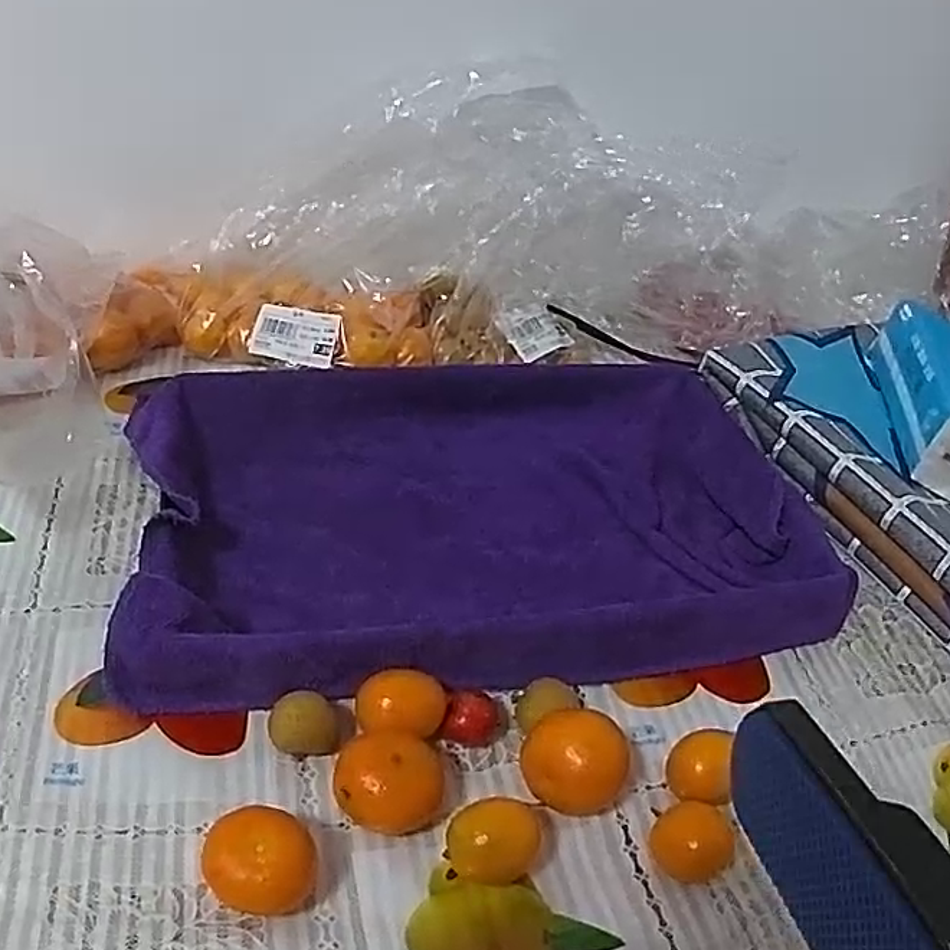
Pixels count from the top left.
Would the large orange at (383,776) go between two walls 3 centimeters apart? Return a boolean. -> false
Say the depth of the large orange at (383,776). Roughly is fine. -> About 31 centimeters.
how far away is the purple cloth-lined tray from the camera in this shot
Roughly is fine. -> Approximately 46 centimeters.
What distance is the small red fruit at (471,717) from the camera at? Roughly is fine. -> 35 centimeters.
